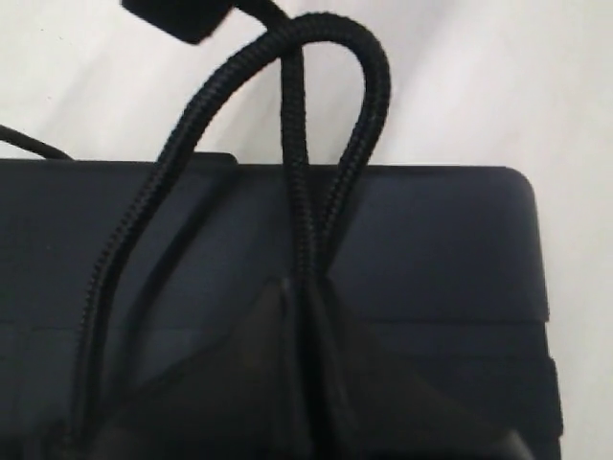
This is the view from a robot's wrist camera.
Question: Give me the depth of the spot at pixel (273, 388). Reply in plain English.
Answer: The image puts the spot at pixel (273, 388) at a depth of 0.067 meters.

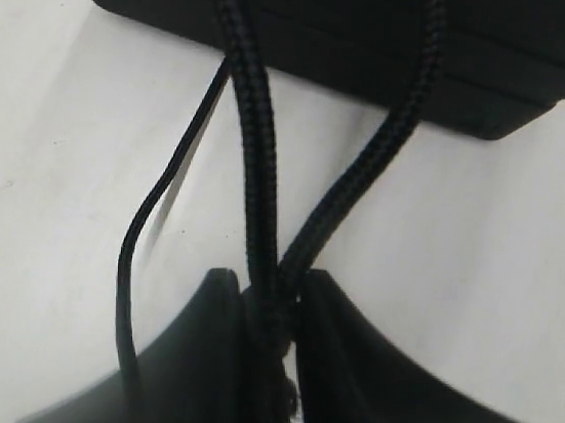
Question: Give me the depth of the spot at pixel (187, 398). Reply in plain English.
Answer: The image puts the spot at pixel (187, 398) at a depth of 0.064 meters.

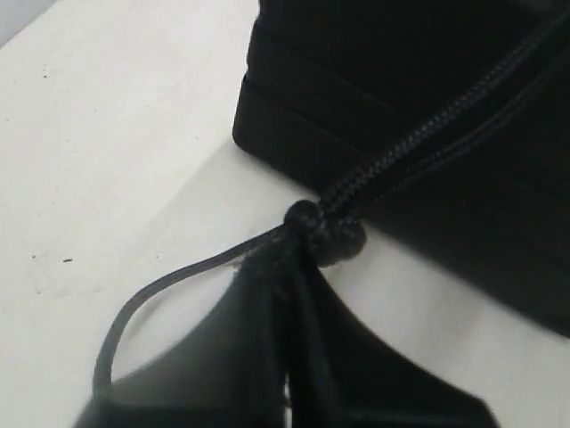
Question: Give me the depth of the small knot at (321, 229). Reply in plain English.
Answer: The image puts the small knot at (321, 229) at a depth of 0.121 meters.

